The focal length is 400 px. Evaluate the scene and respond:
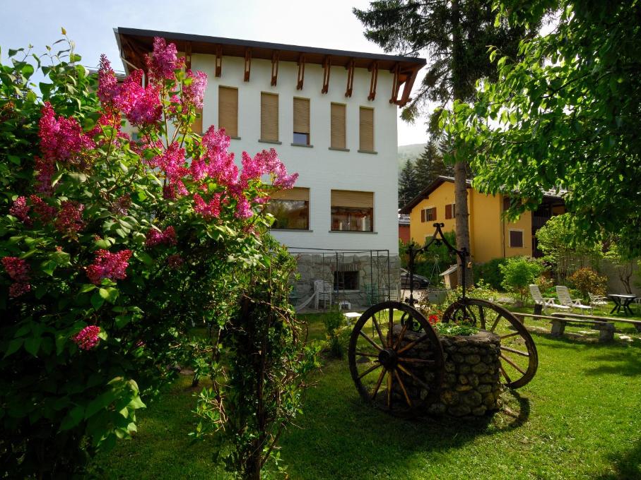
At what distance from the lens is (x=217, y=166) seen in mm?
2288

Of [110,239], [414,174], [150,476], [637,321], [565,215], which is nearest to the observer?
[110,239]

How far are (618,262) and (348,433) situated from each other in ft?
60.7

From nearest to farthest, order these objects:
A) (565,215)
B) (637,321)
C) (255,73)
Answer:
(565,215) → (637,321) → (255,73)

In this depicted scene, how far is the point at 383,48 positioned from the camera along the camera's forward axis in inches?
598

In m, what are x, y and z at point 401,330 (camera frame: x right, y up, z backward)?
(1.00, -1.12, -5.01)

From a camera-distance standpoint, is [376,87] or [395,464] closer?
[395,464]

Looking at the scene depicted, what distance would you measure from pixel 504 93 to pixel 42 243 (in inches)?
187

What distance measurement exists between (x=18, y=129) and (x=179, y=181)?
92 centimetres

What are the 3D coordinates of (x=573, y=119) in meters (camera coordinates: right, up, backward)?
(1.97, 0.94, -3.22)

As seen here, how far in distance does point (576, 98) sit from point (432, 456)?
143 inches

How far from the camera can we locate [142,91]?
6.78ft

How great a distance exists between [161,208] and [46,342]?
2.85 feet

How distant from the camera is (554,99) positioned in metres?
3.55

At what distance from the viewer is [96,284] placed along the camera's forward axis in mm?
1625

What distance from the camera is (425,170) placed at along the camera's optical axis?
47.5 meters

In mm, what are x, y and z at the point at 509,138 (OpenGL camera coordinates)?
(2320, 1255, -5028)

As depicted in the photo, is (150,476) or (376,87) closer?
(150,476)

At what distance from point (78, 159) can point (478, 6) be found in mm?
15076

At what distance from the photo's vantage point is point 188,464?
12.1 ft

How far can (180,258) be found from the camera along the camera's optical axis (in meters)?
2.08

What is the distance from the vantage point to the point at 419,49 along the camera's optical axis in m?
15.1

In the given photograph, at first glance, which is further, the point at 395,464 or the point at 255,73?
the point at 255,73
